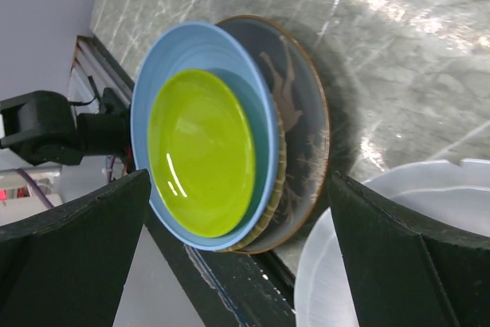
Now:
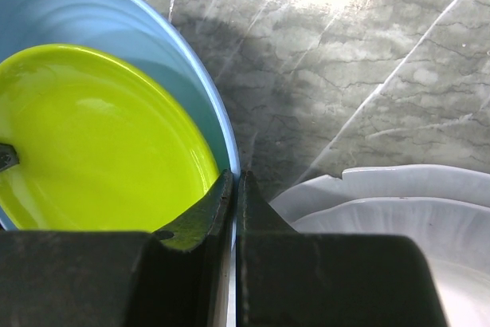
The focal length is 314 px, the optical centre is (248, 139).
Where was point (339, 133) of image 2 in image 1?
[464, 139]
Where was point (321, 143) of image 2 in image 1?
[441, 144]
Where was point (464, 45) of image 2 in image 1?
out of view
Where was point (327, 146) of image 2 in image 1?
[446, 147]
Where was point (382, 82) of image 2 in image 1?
out of view
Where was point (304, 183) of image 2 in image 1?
[421, 163]
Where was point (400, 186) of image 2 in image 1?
out of view
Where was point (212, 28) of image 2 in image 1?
[369, 23]
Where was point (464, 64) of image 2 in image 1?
out of view
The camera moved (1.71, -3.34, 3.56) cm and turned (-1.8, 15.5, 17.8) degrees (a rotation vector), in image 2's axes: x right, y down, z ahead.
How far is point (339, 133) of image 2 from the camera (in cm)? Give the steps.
Match in image 1: (464, 139)
Lens distortion: small
Corrected for the turn = (464, 139) rotated by (1.8, -15.5, -17.8) degrees = (348, 84)
Parallax in y = 84 − 133 = -49 px
Pixels from centre = 84 − 139 = -55 px
Depth = (focal length × move down − pixels from centre × move ahead) ÷ parallax = (314 × (-3.34) − (-55) × 3.56) ÷ (-49) = (-1048.76 − (-195.8)) ÷ (-49) = -852.96 ÷ (-49) = 17.4 cm
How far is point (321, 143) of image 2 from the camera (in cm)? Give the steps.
Match in image 1: (441, 144)
Lens distortion: small
Corrected for the turn = (441, 144) rotated by (1.8, -15.5, -17.8) degrees = (332, 94)
Parallax in y = 94 − 143 = -49 px
Pixels from centre = 94 − 139 = -45 px
Depth = (focal length × move down − pixels from centre × move ahead) ÷ parallax = (314 × (-3.34) − (-45) × 3.56) ÷ (-49) = (-1048.76 − (-160.2)) ÷ (-49) = -888.56 ÷ (-49) = 18.1 cm
